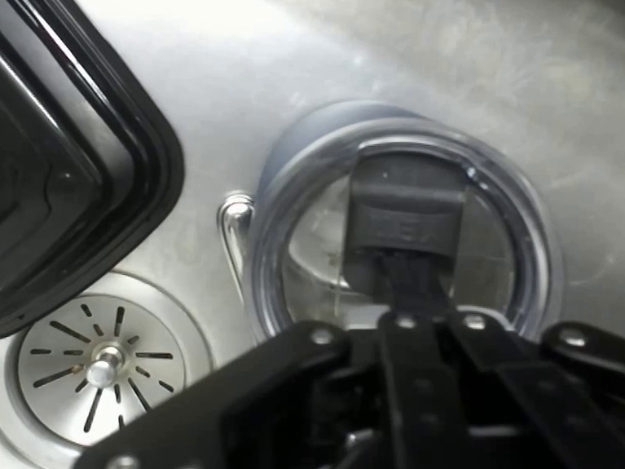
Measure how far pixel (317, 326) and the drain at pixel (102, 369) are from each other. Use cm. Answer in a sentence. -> The distance is about 19.2cm.
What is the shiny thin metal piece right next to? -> It is right next to the lidded tumbler, on its left side.
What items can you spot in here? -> A lidded tumbler, a black container, a metal utensil, a drain strainer and a black gripper.
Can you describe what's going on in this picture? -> A black robotic gripper reaches over a tumbler with a clear lid in a metal sink. A glossy black container sits at the left, above a round drain strainer, and a thin metal utensil pokes out beside the tumbler.
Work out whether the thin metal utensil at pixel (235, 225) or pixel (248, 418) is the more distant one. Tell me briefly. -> Farther: the thin metal utensil at pixel (235, 225)
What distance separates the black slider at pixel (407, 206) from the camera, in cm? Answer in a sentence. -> It's about 16.8cm away.
